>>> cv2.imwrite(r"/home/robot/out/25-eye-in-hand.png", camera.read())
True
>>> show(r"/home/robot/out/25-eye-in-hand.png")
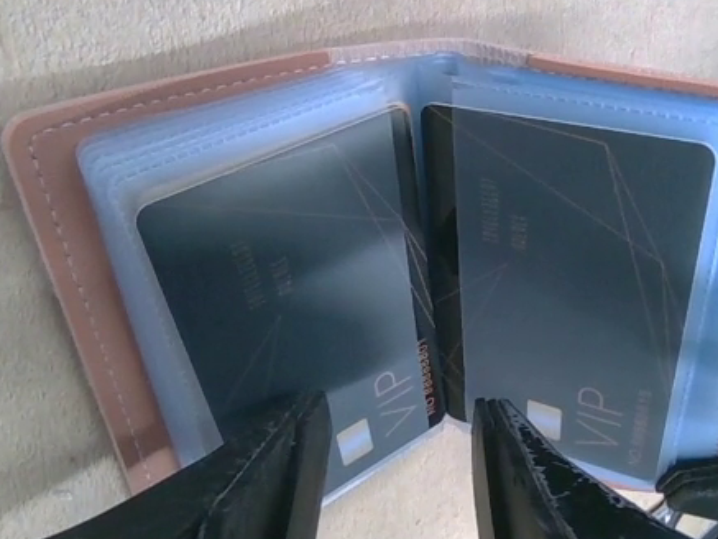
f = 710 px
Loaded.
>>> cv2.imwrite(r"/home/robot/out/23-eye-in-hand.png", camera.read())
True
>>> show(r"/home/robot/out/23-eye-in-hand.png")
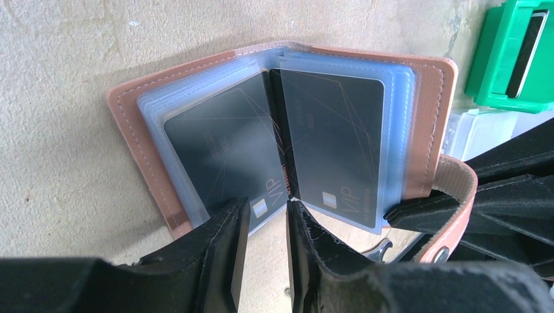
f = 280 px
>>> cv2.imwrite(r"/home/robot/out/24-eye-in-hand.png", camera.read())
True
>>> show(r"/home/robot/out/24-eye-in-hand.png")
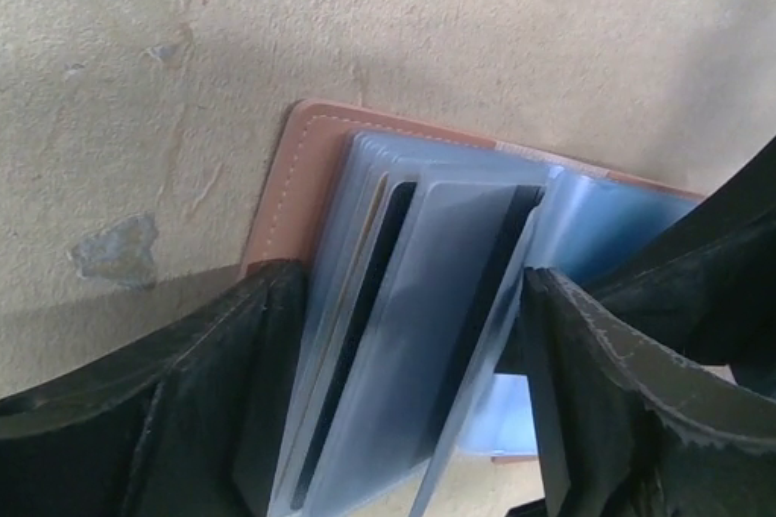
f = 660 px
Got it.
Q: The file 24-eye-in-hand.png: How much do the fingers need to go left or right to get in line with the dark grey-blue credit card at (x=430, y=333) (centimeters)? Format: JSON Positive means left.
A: {"left_cm": -0.4}
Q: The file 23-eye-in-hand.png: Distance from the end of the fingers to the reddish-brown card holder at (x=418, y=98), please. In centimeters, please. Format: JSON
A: {"result_cm": 8.7}
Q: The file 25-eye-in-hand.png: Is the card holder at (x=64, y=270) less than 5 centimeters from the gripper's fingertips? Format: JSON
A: {"result": false}
